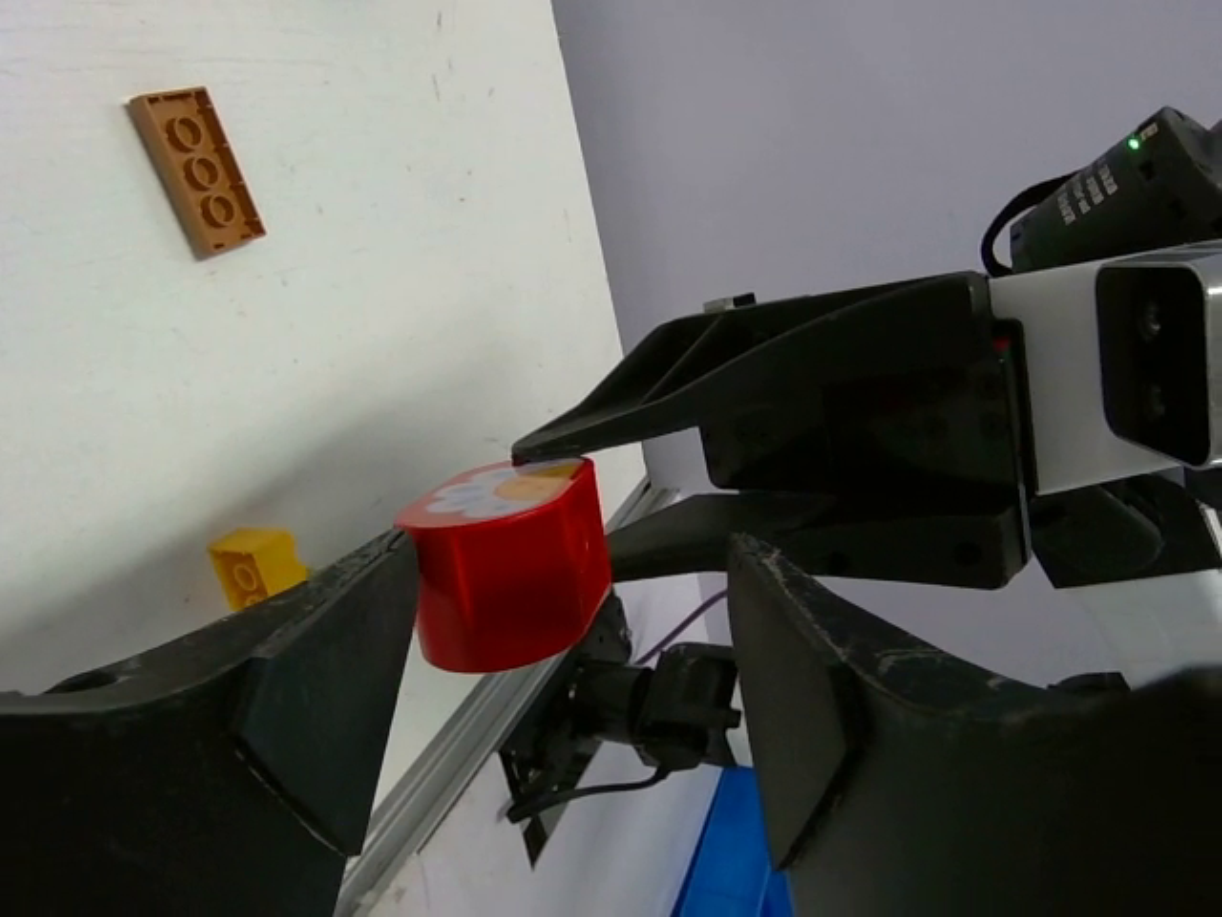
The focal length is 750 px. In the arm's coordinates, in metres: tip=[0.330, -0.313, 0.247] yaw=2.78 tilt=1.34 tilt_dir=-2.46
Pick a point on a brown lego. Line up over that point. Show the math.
Brown lego: pixel (176, 123)
Going straight down, the gripper lands at: (552, 549)
Offset right in the picture ≈ 0.050 m (measured in the arm's xy plane; from this camera angle, the point appears left of the landing spot)
Offset up in the picture ≈ 0.174 m
Picture right, in the arm's axes = (cos(yaw), sin(yaw)) = (cos(2.78), sin(2.78)) = (-0.935, 0.354)
Picture up, in the arm's axes = (-sin(yaw), cos(yaw)) = (-0.354, -0.935)
Move = offset right × picture right + offset up × picture up = 0.050 × (-0.935, 0.354) + 0.174 × (-0.354, -0.935) = (-0.108, -0.145) m
Target = tip + move = (0.330, -0.313) + (-0.108, -0.145) = (0.222, -0.458) m
Length of the move = √((-0.108)² + (-0.145)²) = 0.181 m
Lined up before moving (within 0.02 m)? 0.181 ≥ 0.02, so no
